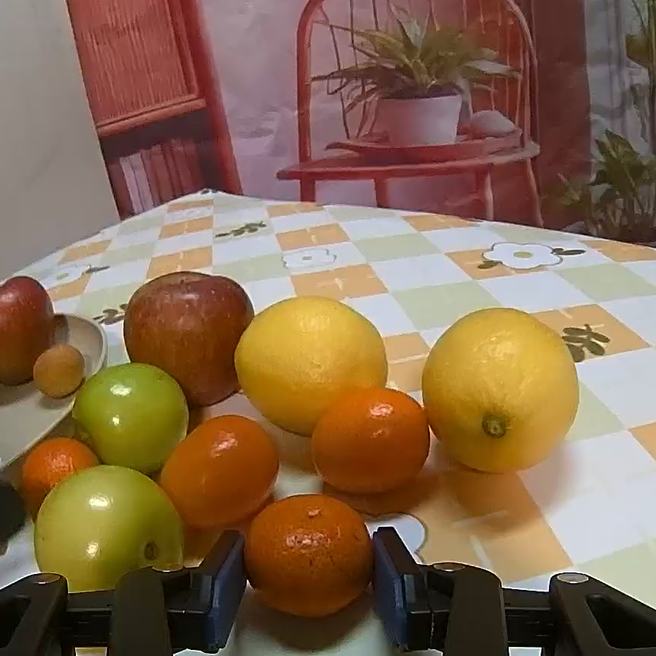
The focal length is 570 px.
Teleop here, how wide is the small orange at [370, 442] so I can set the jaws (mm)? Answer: Somewhere near 41 millimeters.
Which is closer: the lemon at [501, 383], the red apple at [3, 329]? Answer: The lemon, I think.
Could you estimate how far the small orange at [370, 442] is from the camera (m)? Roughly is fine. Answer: Estimated at 0.19 meters.
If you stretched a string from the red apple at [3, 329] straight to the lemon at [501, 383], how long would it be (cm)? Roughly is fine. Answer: approx 25 centimeters
